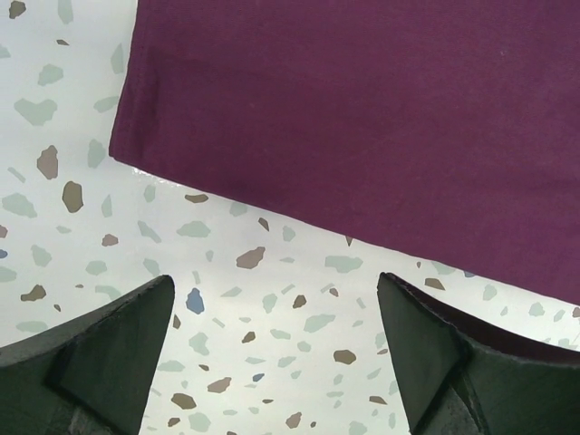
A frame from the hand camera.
The horizontal offset in the image from the tool tip to the cloth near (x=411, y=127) is 0.08 meters to the right.
The approach-axis offset between the TCP and the cloth is 0.10 meters.
